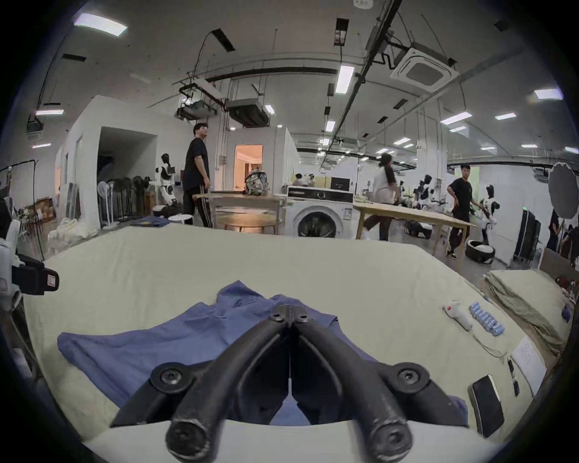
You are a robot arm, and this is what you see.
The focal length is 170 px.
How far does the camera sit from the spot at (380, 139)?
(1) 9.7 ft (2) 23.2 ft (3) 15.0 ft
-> 2
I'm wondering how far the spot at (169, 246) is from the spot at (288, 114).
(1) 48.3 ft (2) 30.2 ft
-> 2
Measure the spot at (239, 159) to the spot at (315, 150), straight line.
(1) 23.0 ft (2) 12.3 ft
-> 2
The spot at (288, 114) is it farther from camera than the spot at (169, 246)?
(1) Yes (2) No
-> 1
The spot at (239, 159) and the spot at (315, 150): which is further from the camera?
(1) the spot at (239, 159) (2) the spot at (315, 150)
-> 2
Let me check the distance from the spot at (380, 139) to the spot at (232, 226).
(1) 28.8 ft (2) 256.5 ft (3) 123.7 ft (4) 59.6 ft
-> 1
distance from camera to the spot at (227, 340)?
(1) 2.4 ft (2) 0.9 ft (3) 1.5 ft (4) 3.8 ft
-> 2
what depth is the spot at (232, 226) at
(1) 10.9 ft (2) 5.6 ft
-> 2
